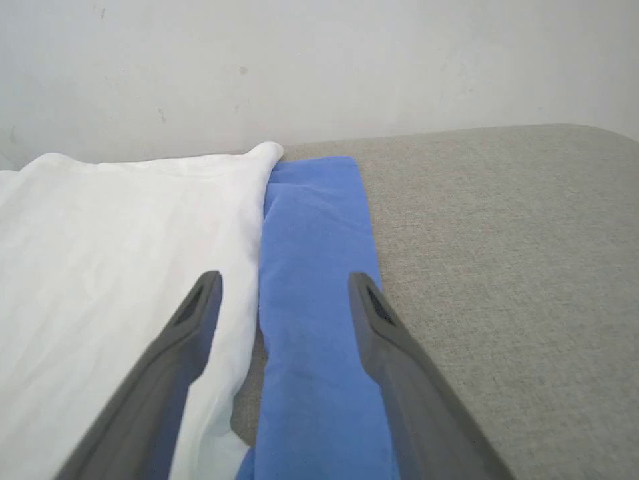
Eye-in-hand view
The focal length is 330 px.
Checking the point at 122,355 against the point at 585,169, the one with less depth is the point at 122,355.
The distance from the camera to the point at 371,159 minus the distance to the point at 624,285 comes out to 4.9 in.
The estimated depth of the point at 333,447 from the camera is 4.5 in.
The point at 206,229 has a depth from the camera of 8.9 in.
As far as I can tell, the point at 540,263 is 8.2 in from the camera.
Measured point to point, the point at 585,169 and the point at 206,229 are 12.7 in apart.
